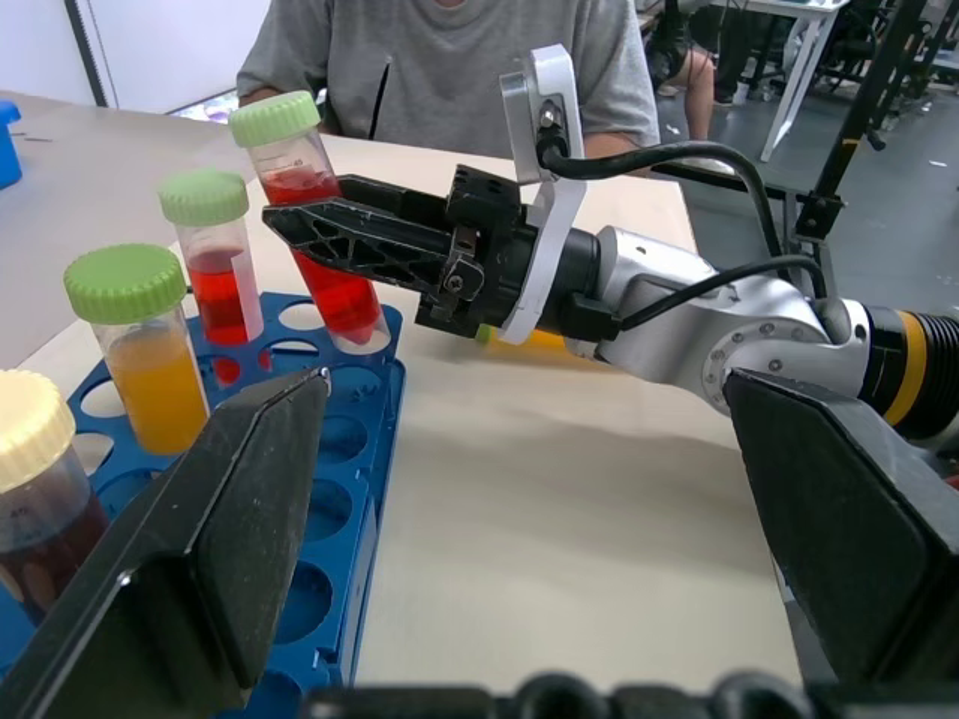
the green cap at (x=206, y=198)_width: 1.3 inches
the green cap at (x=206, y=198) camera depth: 9.4 inches
